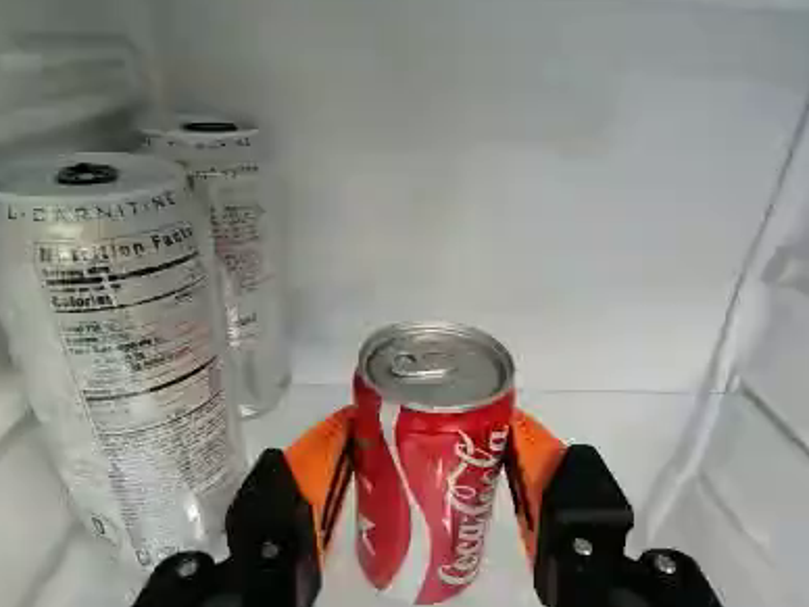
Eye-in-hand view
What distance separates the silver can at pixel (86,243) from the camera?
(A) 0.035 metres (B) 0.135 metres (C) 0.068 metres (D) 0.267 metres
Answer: B
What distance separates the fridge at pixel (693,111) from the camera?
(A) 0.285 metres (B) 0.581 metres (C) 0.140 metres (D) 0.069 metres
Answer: A
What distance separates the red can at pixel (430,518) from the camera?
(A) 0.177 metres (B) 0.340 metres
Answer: A
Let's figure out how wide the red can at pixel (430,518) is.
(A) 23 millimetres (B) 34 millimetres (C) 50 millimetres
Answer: C
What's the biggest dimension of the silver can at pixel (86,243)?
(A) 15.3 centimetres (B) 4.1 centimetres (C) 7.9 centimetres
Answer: A
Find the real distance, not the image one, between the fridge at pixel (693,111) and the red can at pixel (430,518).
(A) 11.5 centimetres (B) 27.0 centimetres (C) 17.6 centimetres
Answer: B
